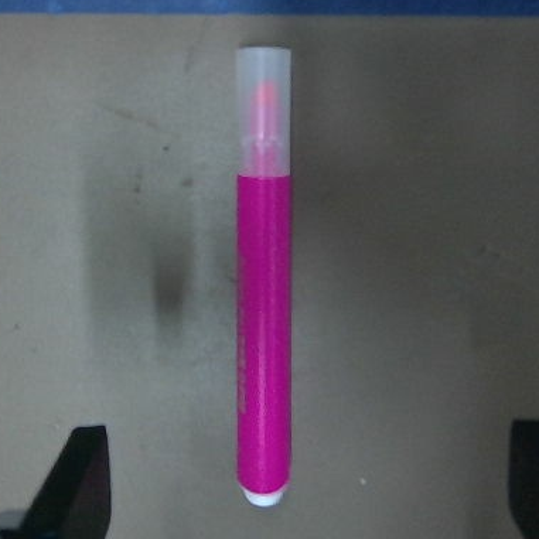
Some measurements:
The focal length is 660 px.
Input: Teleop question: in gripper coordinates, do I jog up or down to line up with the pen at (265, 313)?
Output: Up.
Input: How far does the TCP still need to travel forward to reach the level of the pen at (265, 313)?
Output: 2.2cm.
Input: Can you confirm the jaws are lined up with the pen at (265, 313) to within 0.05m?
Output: Yep.
